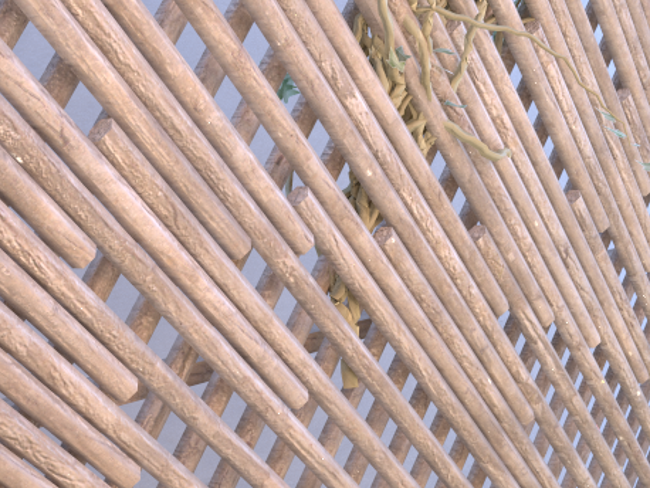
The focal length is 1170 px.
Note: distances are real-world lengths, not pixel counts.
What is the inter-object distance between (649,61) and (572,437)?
68 cm

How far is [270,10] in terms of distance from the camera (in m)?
1.50

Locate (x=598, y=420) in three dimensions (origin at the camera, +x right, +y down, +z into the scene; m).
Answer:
(0.55, 0.35, 2.36)

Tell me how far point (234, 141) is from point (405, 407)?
0.49 m

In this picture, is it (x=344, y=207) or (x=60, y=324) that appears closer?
(x=60, y=324)

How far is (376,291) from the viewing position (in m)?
1.67

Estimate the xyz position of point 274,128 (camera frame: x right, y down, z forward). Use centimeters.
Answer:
(-6, -13, 152)

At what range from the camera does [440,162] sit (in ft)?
13.0

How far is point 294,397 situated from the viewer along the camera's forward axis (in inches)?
60.6

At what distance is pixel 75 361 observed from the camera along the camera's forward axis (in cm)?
128

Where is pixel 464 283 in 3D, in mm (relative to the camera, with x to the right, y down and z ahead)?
(213, 62, 1846)

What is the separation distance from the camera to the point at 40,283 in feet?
4.10

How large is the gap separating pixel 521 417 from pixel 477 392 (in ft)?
0.53

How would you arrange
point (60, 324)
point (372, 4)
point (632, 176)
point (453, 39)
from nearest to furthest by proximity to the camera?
1. point (60, 324)
2. point (372, 4)
3. point (453, 39)
4. point (632, 176)

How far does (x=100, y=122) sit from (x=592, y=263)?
1112 millimetres

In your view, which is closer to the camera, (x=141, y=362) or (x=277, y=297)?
(x=141, y=362)

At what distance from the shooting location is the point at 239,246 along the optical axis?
1459mm

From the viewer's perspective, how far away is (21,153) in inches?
48.2

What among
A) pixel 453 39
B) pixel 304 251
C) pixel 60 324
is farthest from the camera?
pixel 453 39

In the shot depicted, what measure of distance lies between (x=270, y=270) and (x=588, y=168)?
773 millimetres

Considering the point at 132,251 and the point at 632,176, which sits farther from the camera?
the point at 632,176

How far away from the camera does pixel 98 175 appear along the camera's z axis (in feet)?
4.25

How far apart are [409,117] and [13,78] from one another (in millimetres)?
734
